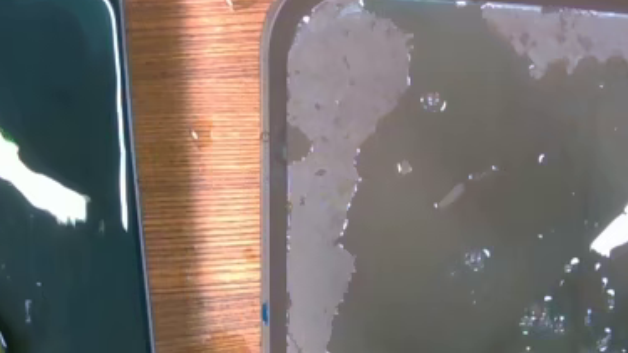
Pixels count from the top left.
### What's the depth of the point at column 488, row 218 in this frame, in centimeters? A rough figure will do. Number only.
27

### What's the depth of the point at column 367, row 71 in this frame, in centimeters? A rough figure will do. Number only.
26

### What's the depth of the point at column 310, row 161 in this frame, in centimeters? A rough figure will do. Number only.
26

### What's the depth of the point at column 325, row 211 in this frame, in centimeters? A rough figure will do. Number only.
26

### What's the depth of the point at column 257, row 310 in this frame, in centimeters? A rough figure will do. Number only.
26

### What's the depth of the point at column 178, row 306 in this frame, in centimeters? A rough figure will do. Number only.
25

